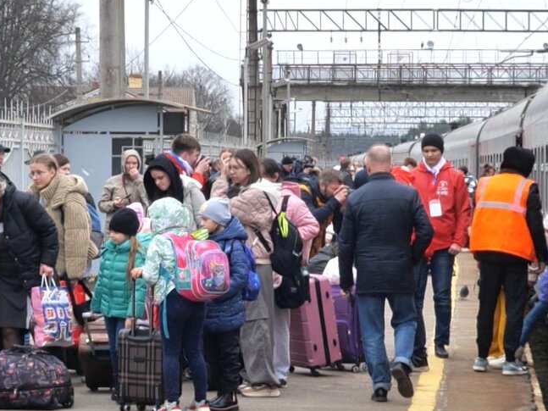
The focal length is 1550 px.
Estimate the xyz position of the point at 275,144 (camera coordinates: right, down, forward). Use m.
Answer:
(0.06, -2.10, 53.50)

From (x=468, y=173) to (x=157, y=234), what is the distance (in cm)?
2677

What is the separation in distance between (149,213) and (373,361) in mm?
2075

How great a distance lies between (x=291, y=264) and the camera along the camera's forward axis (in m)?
10.9

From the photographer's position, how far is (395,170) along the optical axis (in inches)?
513

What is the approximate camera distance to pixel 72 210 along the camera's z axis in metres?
11.3

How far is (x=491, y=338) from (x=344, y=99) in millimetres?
52551

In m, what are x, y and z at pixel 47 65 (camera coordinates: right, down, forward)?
(-9.15, -5.65, 62.70)

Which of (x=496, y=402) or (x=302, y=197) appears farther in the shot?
(x=302, y=197)

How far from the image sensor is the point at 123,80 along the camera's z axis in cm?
1991

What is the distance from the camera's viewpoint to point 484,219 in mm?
11784

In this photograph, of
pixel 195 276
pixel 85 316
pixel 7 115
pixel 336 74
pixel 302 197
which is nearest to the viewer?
pixel 195 276

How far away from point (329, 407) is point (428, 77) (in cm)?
5307

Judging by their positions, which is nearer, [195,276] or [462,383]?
[195,276]

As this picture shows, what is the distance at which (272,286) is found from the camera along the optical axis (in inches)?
429

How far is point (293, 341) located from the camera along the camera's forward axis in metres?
12.1

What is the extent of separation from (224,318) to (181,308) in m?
0.45

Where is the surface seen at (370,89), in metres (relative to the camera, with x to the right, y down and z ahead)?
(3.92, -4.71, 63.06)

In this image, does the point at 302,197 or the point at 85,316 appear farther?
the point at 302,197

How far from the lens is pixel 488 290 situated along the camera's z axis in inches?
471

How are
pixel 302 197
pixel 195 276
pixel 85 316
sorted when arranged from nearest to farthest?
pixel 195 276 < pixel 85 316 < pixel 302 197

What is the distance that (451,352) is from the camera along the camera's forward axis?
13.3m

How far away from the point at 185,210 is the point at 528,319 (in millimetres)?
3568
